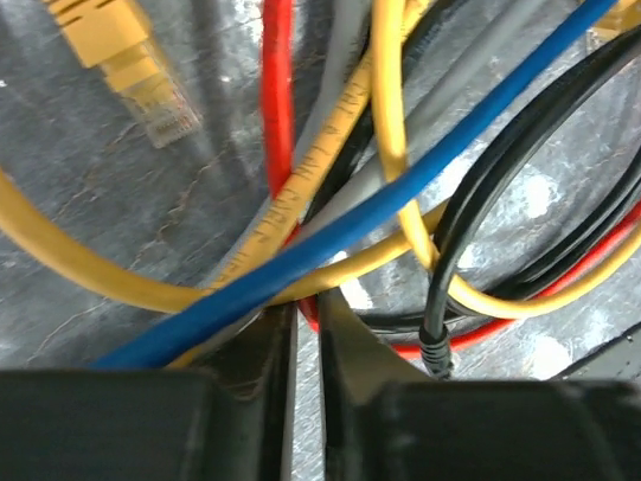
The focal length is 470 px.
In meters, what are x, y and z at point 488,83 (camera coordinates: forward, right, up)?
(0.141, 0.051, 0.048)

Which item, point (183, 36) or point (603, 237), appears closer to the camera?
point (183, 36)

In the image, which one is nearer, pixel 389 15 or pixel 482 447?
pixel 482 447

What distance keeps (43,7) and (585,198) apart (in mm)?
202

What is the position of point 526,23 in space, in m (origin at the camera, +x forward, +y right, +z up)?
(0.135, 0.060, 0.064)

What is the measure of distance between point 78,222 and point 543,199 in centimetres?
16.6

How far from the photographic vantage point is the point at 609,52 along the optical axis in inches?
4.17

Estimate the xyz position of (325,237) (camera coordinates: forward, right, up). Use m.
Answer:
(0.097, 0.001, 0.001)

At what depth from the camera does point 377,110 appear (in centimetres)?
10.6

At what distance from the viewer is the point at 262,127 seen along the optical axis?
0.110 m

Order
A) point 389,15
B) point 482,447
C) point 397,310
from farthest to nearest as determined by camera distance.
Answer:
point 397,310
point 389,15
point 482,447

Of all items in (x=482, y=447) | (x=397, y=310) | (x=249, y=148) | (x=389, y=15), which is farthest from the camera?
(x=397, y=310)

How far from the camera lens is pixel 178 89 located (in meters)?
0.101

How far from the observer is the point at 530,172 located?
0.174m

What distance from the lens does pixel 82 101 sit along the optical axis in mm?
97

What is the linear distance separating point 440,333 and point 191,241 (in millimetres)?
79

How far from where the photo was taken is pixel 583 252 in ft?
0.660

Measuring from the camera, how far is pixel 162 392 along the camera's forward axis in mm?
35

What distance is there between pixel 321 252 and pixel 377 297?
8.4 centimetres

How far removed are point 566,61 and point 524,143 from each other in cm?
6.1

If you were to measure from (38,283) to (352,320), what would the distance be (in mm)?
79

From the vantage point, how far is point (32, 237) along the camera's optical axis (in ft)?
0.272

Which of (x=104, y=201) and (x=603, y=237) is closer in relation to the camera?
(x=104, y=201)
